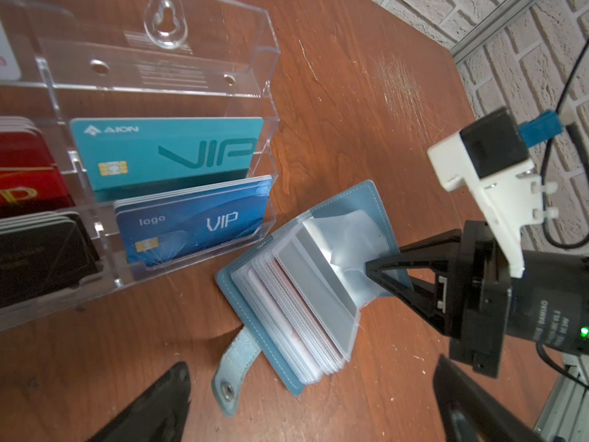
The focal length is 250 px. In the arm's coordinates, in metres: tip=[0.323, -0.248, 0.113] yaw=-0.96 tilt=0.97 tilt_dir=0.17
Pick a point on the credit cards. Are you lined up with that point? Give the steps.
Credit cards: at (194, 226)
Going straight down, the gripper lands at: (234, 357)
Error right in the image: about -0.041 m
Error up in the image: about 0.070 m
Image right, in the arm's axes = (cos(yaw), sin(yaw)) = (cos(-0.96), sin(-0.96)) = (0.574, -0.819)
Image up, in the arm's axes = (-sin(yaw), cos(yaw)) = (0.819, 0.574)
Move = error right * image right + error up * image up = -0.041 * (0.574, -0.819) + 0.070 * (0.819, 0.574) = (0.034, 0.074) m
New position = tip + move = (0.323, -0.248) + (0.034, 0.074) = (0.357, -0.174) m
Length of the move = sqrt(0.034^2 + 0.074^2) = 0.081 m
Lined up (within 0.02 m)? 0.081 >= 0.02, so no
